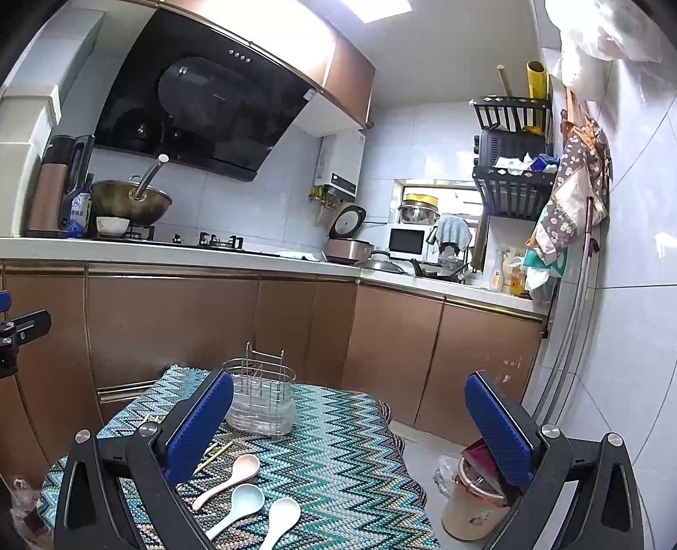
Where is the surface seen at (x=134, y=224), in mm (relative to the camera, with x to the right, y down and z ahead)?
(-676, -178, 708)

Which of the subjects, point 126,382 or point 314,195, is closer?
point 126,382

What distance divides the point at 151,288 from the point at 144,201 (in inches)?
11.33

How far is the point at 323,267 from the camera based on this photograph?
44.47 inches

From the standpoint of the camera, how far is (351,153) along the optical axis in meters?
1.83

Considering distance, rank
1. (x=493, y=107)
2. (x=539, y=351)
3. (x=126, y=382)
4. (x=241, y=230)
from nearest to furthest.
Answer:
(x=126, y=382)
(x=539, y=351)
(x=493, y=107)
(x=241, y=230)

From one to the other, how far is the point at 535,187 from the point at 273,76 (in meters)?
1.22

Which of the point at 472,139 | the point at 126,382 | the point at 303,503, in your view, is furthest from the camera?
the point at 472,139

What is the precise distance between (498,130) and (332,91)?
867 millimetres

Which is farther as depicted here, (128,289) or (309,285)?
(309,285)

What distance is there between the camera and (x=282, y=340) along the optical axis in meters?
1.01

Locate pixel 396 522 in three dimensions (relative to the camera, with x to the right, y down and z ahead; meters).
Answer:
(0.081, 0.360, 0.266)

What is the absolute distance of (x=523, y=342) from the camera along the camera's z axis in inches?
34.94

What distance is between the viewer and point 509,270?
52.73 inches

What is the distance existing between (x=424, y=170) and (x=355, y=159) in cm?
50.7

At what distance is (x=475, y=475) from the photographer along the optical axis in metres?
0.56

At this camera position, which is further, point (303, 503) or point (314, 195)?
point (314, 195)

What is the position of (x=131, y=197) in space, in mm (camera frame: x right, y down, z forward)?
(-610, -238, 609)

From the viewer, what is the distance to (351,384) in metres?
1.37

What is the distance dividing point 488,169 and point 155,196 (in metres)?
1.26

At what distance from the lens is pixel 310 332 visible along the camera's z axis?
1.14m

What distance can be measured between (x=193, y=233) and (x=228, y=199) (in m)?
0.27

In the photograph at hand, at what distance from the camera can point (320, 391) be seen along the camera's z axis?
68.9 cm
